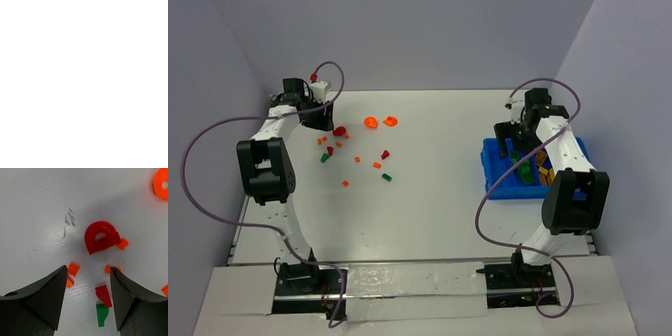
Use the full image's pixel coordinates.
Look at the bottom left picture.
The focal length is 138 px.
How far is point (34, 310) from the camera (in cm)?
7.2
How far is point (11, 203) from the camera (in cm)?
19.2
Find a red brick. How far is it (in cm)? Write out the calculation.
Position in the image: (103, 294)
Edge pixels: (100, 286), (106, 307)
Apparent size = √((106 - 100)² + (307 - 286)²) = 22 px
Physical size ≈ 3.5 cm
Depth = focal length × physical size / apparent size = 138 × 3.5 / 22 = 22.0 cm
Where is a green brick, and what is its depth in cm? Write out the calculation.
Position in the image: (102, 315)
Edge pixels: (102, 303), (104, 325)
Apparent size = √((104 - 102)² + (325 - 303)²) = 22 px
Physical size ≈ 3.5 cm
Depth = focal length × physical size / apparent size = 138 × 3.5 / 22 = 22.0 cm
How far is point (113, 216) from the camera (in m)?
0.203
